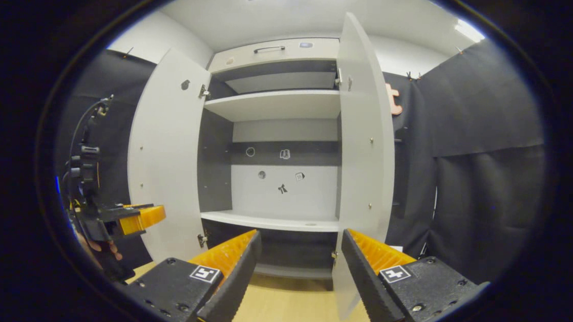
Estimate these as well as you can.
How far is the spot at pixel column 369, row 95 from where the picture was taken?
7.6 inches
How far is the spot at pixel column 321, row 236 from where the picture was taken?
26.9 inches
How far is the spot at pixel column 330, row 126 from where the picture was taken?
26.1 inches
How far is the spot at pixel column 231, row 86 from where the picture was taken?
25.6 inches
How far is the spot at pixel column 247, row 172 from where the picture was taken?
29.1 inches
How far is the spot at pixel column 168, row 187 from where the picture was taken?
14.8 inches
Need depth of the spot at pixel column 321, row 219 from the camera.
22.8 inches
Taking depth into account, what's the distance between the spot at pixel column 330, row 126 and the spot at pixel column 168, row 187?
25.4 inches
